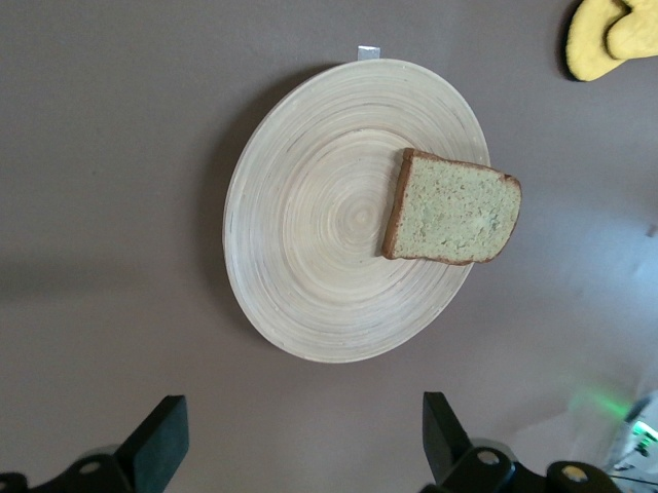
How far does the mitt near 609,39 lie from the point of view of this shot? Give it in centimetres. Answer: 47.5
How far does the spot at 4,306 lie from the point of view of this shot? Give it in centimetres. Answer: 30.1
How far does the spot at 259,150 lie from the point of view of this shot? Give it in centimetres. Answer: 31.5
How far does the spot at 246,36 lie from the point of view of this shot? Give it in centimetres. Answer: 31.5
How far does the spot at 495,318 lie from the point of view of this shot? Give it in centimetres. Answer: 59.7
